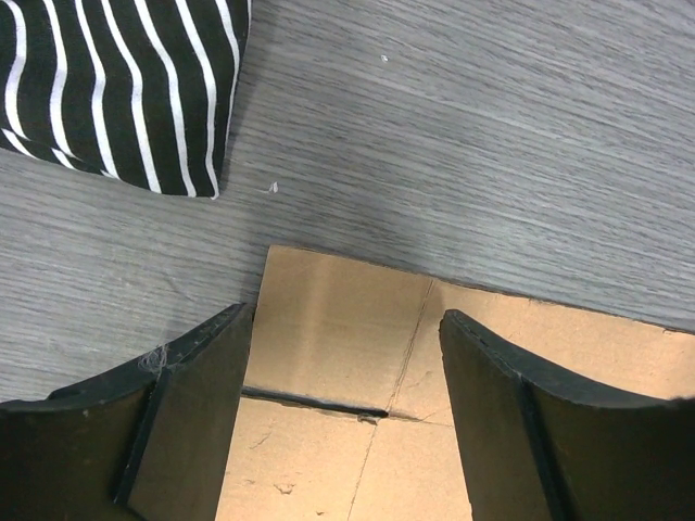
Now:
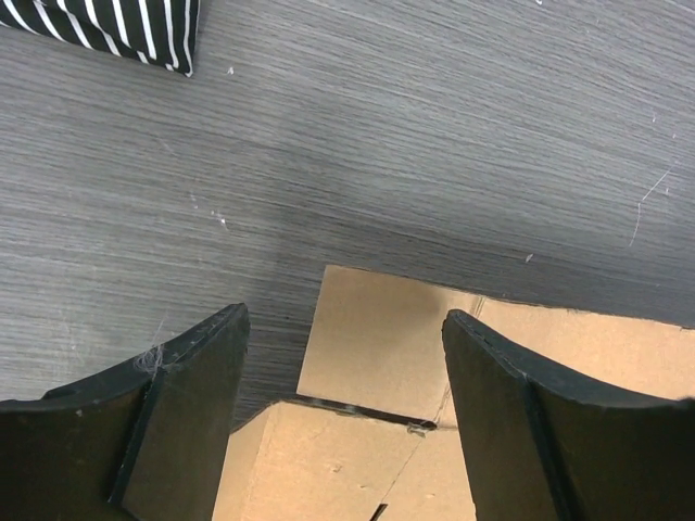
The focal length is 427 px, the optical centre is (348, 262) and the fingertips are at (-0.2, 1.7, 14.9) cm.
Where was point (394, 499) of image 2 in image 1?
out of view
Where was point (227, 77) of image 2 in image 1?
[268, 196]
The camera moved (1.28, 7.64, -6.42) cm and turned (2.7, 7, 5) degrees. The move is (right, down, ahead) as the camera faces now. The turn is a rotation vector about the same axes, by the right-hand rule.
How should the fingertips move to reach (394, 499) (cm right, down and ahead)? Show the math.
In image 1: out of view, so can't triangulate
Estimated depth ≈ 17.7 cm
Right of the camera ≈ 2.0 cm
Down from the camera ≈ 10.0 cm
Offset = (right, down, depth) − fingertips = (2.0, 10.0, 17.7) − (-0.2, 1.7, 14.9) = (2.2, 8.3, 2.8) cm
Would closing now pinch that exact spot? no
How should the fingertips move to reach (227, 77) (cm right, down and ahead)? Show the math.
In image 1: (268, 196)
Lens distortion: small
Corrected for the turn = (268, 196) rotated by (-2.7, -7, -5) degrees = (208, 224)
Disparity in y = 224 − 77 = 147 px
Pixels from centre = 224 − 262 = -38 px
Depth = (focal length × move down − pixels from centre × move ahead) ÷ disparity = (427 × 7.64 − (-38) × (-6.42)) ÷ 147 = (3262.28 − 243.96) ÷ 147 = 3018.32 ÷ 147 = 20.5 cm
Right of the camera = (x − centre x) × depth ÷ focal length = (227 − 348) × 20.5 ÷ 427 = -5.8 cm
Down from the camera = (y − centre y) × depth ÷ focal length = (77 − 262) × 20.5 ÷ 427 = -8.9 cm
Offset = (right, down, depth) − fingertips = (-5.8, -8.9, 20.5) − (-0.2, 1.7, 14.9) = (-5.6, -10.6, 5.6) cm
Would closing now pinch that exact spot? no
